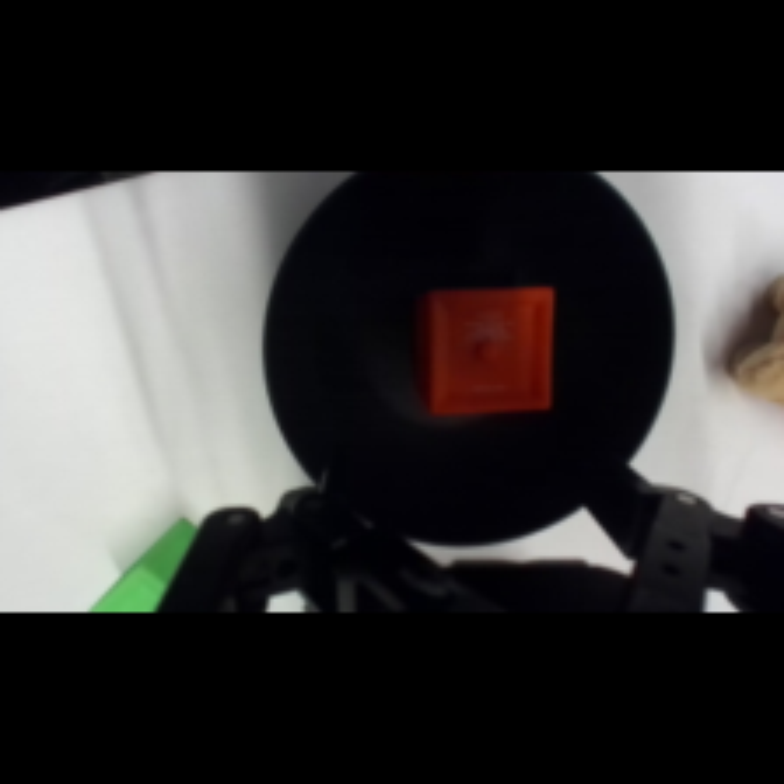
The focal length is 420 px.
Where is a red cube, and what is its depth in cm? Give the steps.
Position in the image: (491, 351)
Edge pixels: (488, 288), (488, 411)
Apparent size = 411 - 288 = 123 px
Real size ≈ 5.4 cm
Depth = focal length · real size / apparent size = 420 · 5.4 / 123 = 18.4 cm
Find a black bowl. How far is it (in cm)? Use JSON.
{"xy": [351, 281], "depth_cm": 22.1}
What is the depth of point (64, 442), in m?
0.24
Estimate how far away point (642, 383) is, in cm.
19.0
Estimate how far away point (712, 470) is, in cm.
25.7
